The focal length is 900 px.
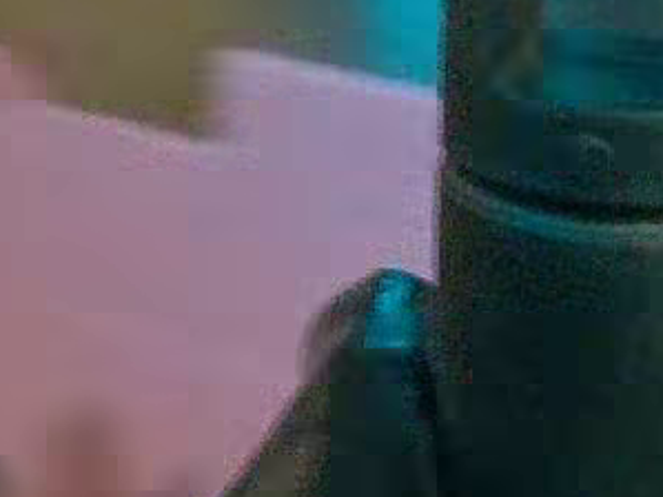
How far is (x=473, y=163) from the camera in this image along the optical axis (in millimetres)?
59

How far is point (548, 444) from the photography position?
61mm

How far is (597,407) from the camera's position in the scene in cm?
5.9

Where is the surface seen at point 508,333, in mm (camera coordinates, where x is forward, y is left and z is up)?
(60, -12, -6)

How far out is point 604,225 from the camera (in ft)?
0.18

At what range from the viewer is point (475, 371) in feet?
0.20

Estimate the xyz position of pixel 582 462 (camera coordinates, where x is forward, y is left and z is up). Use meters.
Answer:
(0.061, -0.017, -0.015)

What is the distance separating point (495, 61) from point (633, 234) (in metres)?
0.01

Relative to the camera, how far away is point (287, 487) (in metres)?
0.07

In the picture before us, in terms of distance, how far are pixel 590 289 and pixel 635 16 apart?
0.02 m

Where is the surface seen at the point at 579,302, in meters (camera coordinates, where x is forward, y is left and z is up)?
(0.057, -0.016, -0.004)

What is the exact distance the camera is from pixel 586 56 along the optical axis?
0.184ft

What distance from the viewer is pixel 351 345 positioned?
7.7 cm

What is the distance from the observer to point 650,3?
55 millimetres
